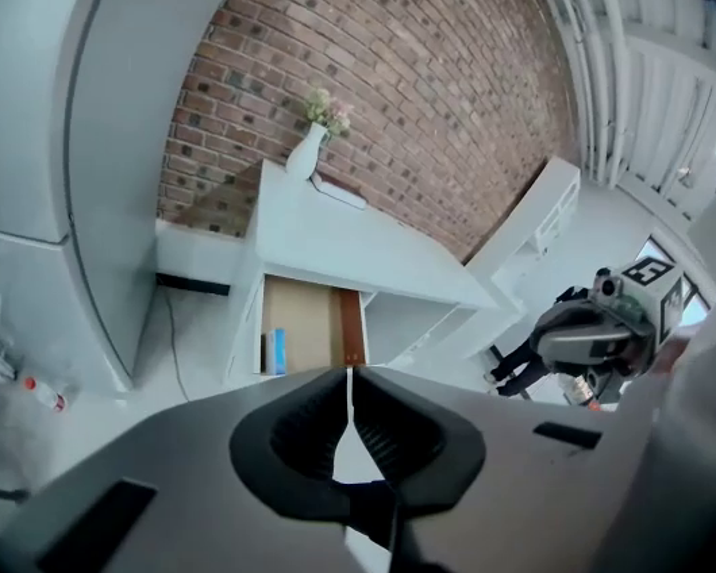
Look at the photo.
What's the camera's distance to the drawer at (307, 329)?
Roughly 0.59 m from the viewpoint.
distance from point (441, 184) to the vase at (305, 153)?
Approximately 0.88 m.
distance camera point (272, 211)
That's 0.42 m.
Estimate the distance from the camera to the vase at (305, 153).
Somewhere near 0.65 m.
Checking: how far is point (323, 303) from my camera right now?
0.65 m, roughly.
